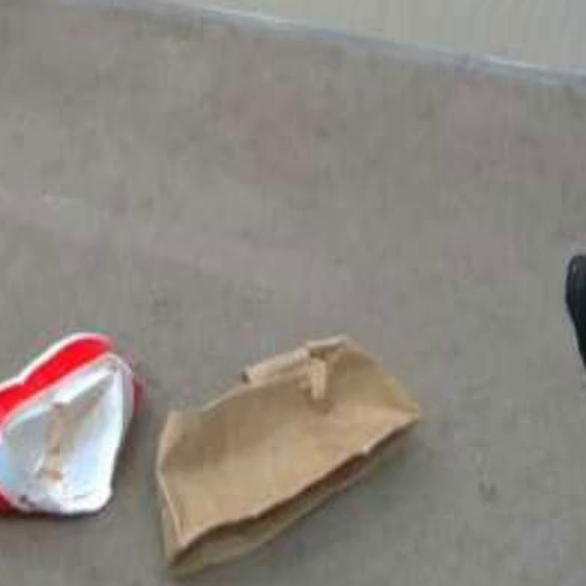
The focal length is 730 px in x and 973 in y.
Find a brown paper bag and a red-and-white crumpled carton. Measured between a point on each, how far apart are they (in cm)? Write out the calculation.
Brown paper bag: pixel (269, 447), depth ≈ 51.8 cm
Red-and-white crumpled carton: pixel (33, 443), depth ≈ 49.8 cm
Gap in the image plane ≈ 16.3 cm
Depth gap = 51.8 - 49.8 = 2.0 cm
Distance = √(gap in the image plane² + depth gap²) = √(16.3² + 2.0²) = 16.4 cm
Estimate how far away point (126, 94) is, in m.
0.919
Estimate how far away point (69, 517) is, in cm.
51.5
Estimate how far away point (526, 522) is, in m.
0.533
